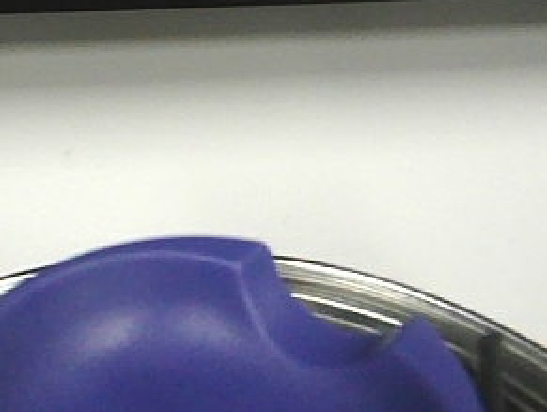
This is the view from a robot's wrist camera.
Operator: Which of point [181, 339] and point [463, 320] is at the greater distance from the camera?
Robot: point [463, 320]
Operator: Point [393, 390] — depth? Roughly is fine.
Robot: 4 inches
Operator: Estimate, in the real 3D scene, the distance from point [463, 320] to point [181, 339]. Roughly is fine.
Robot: 3 inches
